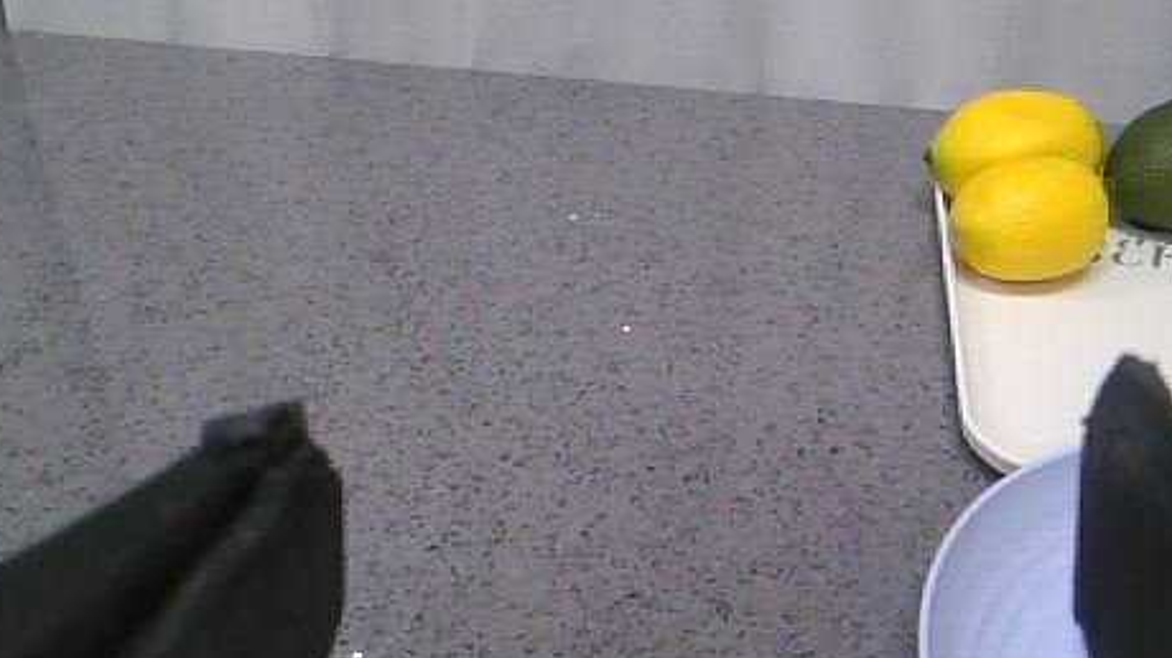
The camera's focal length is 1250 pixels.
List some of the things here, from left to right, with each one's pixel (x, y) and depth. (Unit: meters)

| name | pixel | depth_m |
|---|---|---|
| yellow lemon | [1000, 126] | 0.599 |
| yellow lemon | [1040, 218] | 0.546 |

